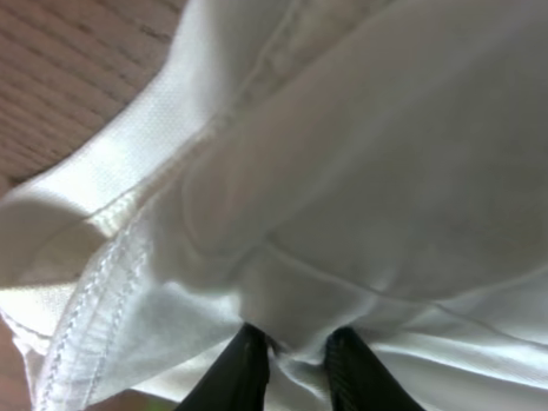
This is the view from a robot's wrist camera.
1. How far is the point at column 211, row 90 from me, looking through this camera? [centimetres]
6.2 cm
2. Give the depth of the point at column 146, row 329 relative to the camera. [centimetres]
9.5 cm
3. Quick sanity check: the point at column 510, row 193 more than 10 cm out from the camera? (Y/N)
N
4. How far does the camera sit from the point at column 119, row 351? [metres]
0.103 m
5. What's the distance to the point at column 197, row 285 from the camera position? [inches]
3.2 in
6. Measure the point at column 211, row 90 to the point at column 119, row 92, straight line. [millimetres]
16 mm
